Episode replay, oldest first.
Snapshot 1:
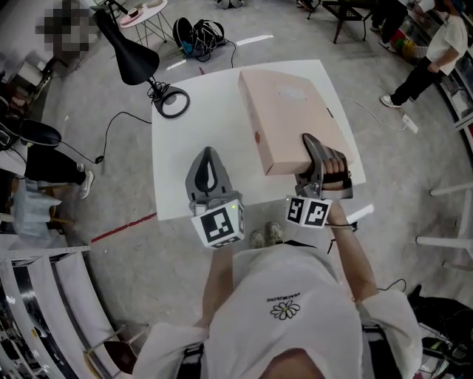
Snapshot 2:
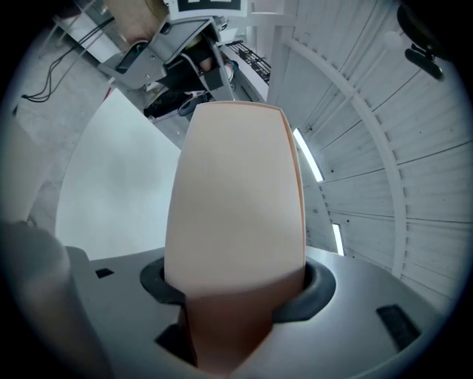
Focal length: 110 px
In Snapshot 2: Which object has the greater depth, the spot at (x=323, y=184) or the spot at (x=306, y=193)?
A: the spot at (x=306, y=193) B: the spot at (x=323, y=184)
A
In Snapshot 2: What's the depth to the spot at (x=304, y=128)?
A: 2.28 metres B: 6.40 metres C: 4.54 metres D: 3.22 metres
A
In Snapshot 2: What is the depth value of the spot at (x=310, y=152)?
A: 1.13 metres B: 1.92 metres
B
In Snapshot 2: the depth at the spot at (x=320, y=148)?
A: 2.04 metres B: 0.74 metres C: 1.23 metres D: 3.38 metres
A
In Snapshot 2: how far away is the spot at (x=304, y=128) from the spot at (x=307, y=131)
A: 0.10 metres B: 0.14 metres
B
